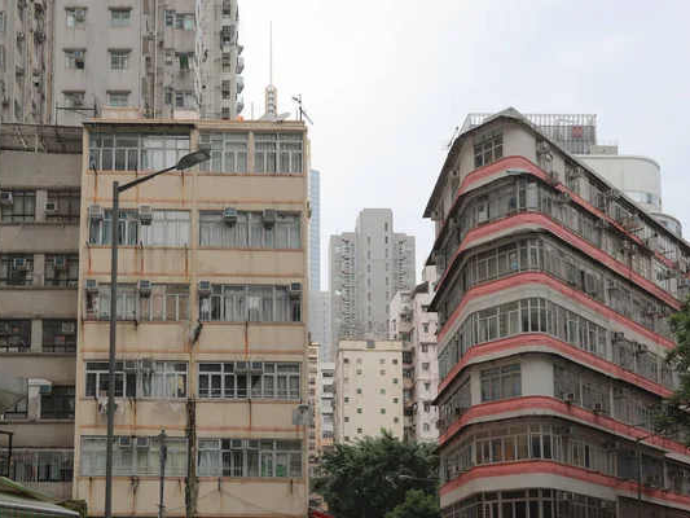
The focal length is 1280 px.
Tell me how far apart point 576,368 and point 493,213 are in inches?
261

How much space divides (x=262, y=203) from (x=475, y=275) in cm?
874

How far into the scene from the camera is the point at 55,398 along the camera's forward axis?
162ft

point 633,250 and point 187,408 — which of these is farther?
point 633,250

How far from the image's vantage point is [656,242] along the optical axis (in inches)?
2362

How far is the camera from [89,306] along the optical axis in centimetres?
4885

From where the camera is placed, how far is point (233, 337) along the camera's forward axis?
4848 centimetres

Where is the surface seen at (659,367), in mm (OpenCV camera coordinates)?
(14166, 4868, 57653)

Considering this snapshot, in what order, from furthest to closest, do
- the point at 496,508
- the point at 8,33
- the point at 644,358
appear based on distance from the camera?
the point at 8,33 → the point at 644,358 → the point at 496,508

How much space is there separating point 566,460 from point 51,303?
67.7ft

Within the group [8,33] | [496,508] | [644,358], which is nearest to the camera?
[496,508]

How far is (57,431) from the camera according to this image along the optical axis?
48864 mm

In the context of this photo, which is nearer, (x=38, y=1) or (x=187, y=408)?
(x=187, y=408)

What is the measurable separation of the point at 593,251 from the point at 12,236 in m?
23.0

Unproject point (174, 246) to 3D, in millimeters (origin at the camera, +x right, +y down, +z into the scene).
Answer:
(-6624, -477, 49389)

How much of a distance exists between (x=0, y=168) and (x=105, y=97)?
19.0 meters

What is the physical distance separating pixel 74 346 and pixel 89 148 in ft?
25.7

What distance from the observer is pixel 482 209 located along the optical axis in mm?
49290

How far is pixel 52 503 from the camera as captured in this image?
25926mm

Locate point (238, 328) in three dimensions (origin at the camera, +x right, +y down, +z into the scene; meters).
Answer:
(-4.05, 2.64, 48.58)

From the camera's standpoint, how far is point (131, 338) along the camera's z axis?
48339 mm

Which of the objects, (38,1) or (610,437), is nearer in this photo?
(610,437)

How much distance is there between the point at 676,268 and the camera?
62.5m
